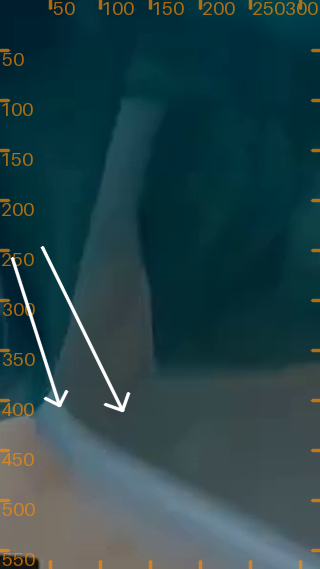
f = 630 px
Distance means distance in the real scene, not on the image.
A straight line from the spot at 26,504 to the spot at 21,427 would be 2.1 in long.
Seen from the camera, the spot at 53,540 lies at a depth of 14.6 in.
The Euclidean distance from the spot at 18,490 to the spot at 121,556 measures 3.2 in.
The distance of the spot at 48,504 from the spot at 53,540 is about 0.9 in.
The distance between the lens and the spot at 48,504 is 15.0 in.
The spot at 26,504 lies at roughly 14.9 in from the camera.
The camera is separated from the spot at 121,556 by 14.7 in.
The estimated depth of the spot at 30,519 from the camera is 14.7 in.
